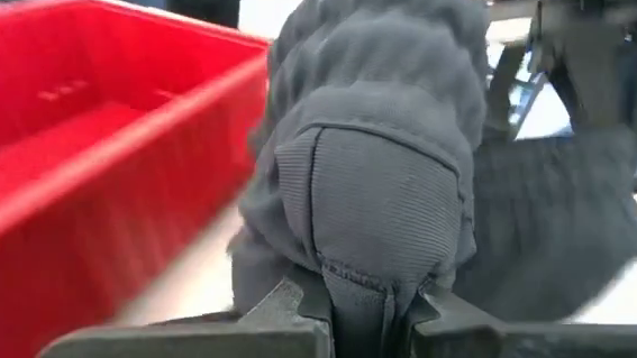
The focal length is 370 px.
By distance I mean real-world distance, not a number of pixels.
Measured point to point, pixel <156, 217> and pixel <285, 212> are 34.3 cm apart.
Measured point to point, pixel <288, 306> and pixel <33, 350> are 34.8 cm apart.
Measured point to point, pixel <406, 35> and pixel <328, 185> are 4.2 cm apart.
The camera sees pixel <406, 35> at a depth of 8.8 cm.
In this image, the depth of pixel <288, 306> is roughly 6.3 cm.
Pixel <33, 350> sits 29.2 cm from the camera.
